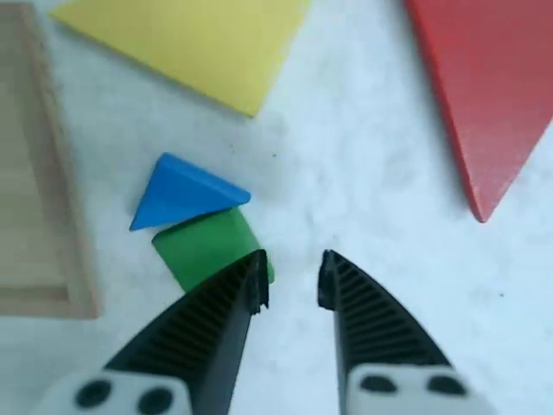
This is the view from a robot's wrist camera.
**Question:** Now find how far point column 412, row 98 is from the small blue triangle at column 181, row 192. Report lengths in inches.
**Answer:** About 3.4 in.

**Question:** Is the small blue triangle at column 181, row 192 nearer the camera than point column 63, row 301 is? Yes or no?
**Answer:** Yes.

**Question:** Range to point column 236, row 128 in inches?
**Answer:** About 5.5 in.

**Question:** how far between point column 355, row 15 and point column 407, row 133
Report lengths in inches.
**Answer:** About 1.7 in.

